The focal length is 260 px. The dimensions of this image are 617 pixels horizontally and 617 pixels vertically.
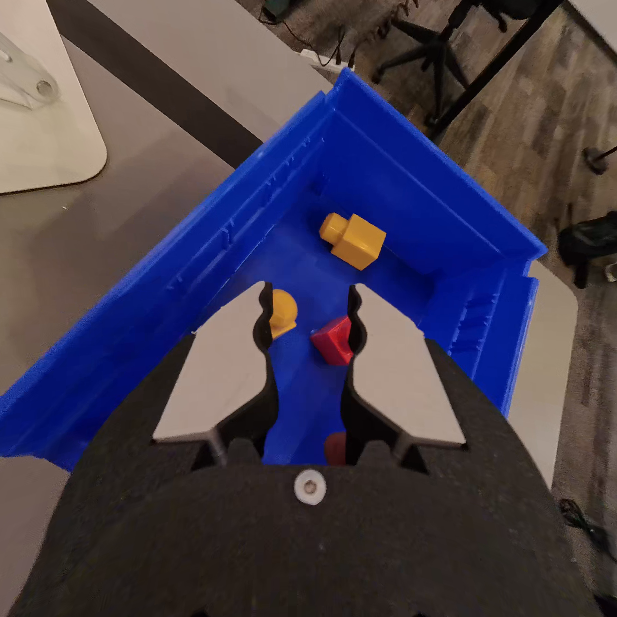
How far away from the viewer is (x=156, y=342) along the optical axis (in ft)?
0.55

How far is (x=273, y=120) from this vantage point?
0.28 meters

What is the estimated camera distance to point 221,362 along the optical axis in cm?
8.0

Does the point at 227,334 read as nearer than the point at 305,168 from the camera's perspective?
Yes

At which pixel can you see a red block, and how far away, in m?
(332, 341), 0.206 m

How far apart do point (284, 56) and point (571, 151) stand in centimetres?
279.3

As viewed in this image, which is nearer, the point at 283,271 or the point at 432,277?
the point at 283,271

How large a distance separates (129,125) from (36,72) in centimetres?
5.8

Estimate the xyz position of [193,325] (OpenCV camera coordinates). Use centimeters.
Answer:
(-9.2, 1.4, 20.8)

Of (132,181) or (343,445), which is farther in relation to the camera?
(132,181)

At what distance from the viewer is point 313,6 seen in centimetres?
141.9

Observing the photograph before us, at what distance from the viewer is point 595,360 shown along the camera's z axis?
1519 mm

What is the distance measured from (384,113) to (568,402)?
6.211 feet

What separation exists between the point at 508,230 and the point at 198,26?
0.38 metres

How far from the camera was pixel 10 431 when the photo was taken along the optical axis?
0.320 ft

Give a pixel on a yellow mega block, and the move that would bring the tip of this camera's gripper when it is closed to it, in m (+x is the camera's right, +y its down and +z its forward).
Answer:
(355, 240), offset (0.042, -0.052, 0.095)

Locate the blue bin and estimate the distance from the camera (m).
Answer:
[401,173], 0.219 m

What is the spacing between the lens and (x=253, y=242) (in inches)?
8.90

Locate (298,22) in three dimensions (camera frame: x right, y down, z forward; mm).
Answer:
(-55, -1497, 1354)

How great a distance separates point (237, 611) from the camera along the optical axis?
0.119 ft
